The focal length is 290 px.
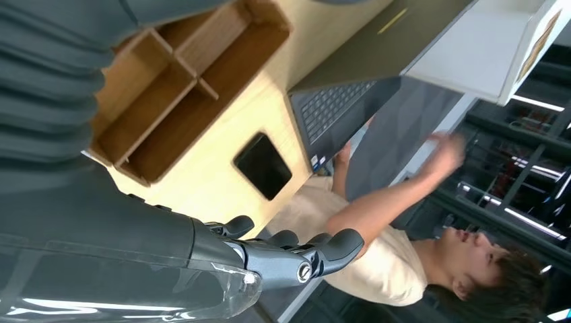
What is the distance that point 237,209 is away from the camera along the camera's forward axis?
54.9 centimetres

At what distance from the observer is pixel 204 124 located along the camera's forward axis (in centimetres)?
27.1

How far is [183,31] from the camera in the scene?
24.9cm

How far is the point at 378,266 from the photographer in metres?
0.669

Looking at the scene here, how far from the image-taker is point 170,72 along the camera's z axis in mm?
278

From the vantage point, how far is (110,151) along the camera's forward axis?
0.254 m

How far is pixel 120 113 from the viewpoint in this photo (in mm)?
277
